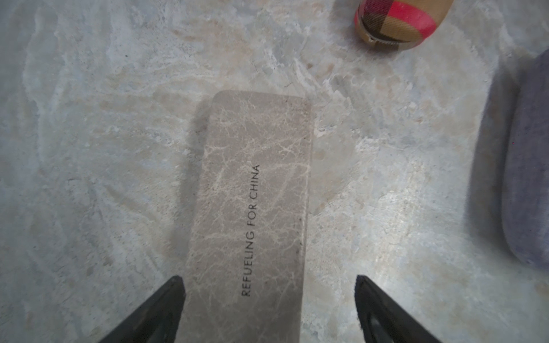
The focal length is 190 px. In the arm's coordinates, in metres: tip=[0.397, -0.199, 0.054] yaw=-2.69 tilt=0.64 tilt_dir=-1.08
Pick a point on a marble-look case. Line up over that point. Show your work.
Marble-look case: at (255, 178)
Where the gripper would land: (271, 275)
Error right in the image ≈ -0.010 m
Error up in the image ≈ 0.051 m
Image right, in the arm's axes = (cos(yaw), sin(yaw)) = (cos(-2.69), sin(-2.69)) = (-0.900, -0.436)
Image up, in the arm's axes = (-sin(yaw), cos(yaw)) = (0.436, -0.900)
Move = error right × image right + error up × image up = -0.010 × (-0.900, -0.436) + 0.051 × (0.436, -0.900) = (0.031, -0.042) m
Goal = tip + move = (0.397, -0.199) + (0.031, -0.042) = (0.428, -0.241) m
Distance to move = √(0.031² + (-0.042)²) = 0.052 m
Lined up before the move (within 0.02 m)? 0.052 ≥ 0.02, so no
